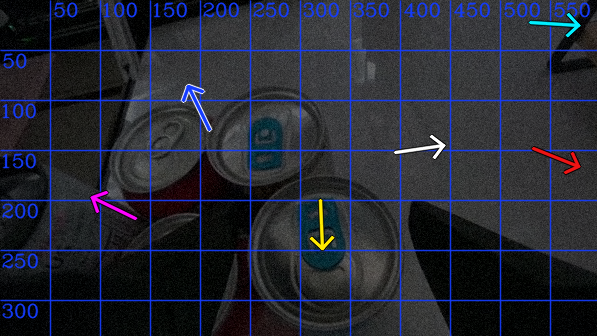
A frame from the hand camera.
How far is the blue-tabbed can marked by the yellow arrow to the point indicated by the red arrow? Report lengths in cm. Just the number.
24.1

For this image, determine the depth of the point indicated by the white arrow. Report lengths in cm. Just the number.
25.7

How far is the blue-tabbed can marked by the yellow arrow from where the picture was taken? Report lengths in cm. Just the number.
10.0

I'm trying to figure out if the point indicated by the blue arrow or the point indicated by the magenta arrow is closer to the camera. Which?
point indicated by the magenta arrow

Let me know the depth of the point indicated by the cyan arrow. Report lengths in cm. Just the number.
23.3

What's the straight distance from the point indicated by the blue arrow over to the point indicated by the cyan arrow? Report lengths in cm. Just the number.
37.3

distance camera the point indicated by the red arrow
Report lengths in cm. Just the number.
22.5

